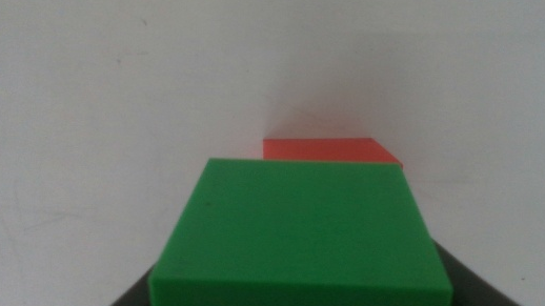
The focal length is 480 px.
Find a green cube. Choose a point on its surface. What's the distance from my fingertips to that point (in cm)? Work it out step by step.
Where the fingertips would meet: pixel (308, 274), depth ≈ 11.9 cm
Green cube: pixel (299, 264), depth ≈ 8.6 cm
Ahead = object depth − fingertip depth = 8.6 − 11.9 = -3.3 cm
Right of the fingertips ≈ -0.3 cm
Down from the fingertips ≈ -1.0 cm
Distance = √(ahead² + right² + down²) = √((-3.3)² + (-0.3)² + (-1.0)²) = 3.5 cm
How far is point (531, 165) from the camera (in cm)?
21.8
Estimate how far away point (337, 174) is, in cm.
12.6
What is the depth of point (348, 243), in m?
0.09
